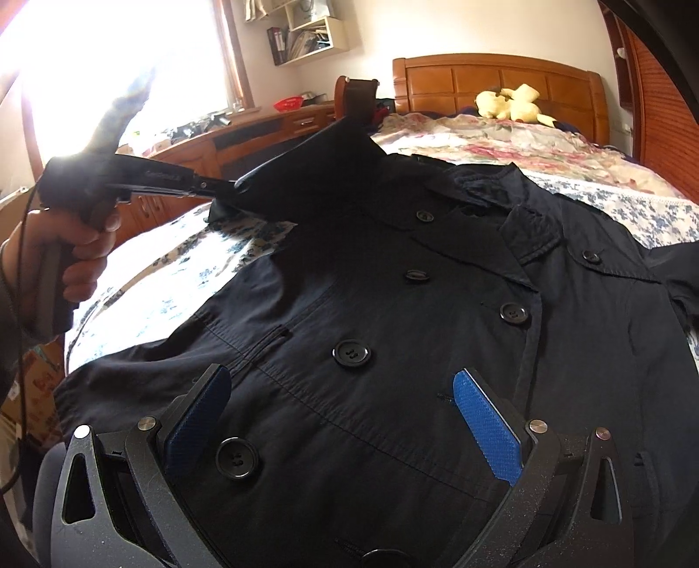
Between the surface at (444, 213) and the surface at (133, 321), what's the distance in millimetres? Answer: About 418 mm.
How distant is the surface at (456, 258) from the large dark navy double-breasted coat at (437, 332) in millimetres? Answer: About 105 mm.
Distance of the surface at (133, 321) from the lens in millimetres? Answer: About 252 mm.
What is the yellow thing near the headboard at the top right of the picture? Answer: A plush toy
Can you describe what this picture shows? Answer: A dark buttoned coat is spread over a bed in a sunlit bedroom, while a hand on the left holds a black gripper tool that pinches part of the coat, and another gripper's jaws show at the bottom.
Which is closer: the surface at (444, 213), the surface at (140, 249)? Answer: The surface at (444, 213).
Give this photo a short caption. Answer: Gripping a dark coat on a bed
